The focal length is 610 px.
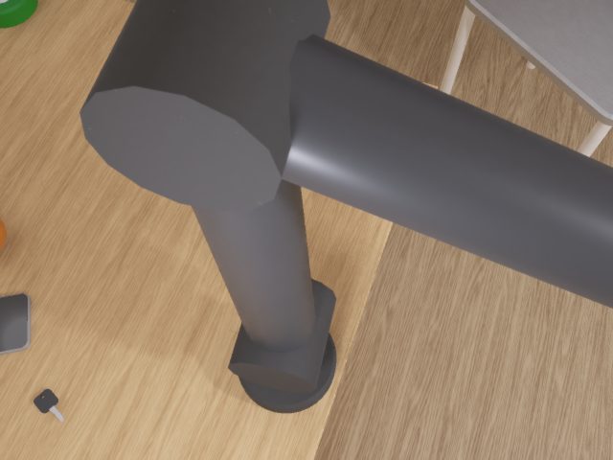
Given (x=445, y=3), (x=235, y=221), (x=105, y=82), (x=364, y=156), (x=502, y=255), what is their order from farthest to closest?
(x=445, y=3) → (x=235, y=221) → (x=502, y=255) → (x=364, y=156) → (x=105, y=82)

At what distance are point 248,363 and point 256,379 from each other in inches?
2.47

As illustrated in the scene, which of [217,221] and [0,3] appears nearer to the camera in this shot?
[217,221]

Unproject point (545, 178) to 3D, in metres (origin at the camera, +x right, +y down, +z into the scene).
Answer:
(0.114, -0.024, 0.290)

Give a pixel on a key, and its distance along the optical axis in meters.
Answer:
[48,403], 0.724 meters

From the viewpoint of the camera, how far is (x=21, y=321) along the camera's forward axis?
765mm

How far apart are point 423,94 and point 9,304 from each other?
674 millimetres

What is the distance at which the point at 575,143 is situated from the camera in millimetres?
1673

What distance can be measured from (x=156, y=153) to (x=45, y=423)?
0.57m

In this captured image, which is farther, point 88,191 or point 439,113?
point 88,191

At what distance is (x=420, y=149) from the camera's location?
0.28 metres

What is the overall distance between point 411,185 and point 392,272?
1229 mm

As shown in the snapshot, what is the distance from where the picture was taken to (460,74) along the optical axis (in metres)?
1.78

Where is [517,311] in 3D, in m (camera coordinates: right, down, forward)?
(0.503, 0.195, 1.450)

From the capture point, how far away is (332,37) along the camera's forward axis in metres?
1.85

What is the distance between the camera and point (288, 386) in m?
0.63

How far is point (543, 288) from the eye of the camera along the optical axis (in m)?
1.48

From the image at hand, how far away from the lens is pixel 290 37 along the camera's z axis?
0.27m
